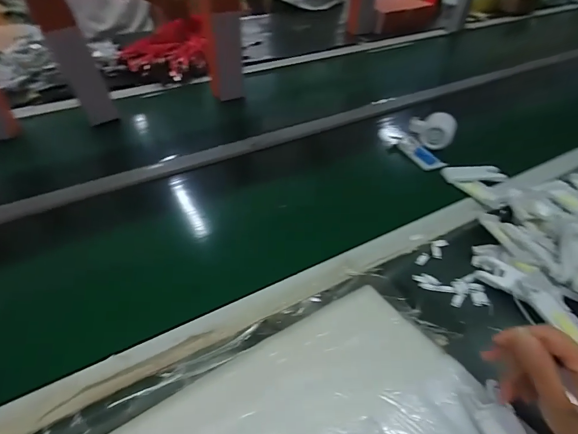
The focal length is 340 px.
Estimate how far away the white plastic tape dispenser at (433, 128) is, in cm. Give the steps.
Edge pixels: (408, 127), (457, 127)
True size ~ 9.6 cm
Apparent size = 457 - 408 = 49 px
Depth = focal length * true size / apparent size = 340 * 9.6 / 49 = 66.6 cm
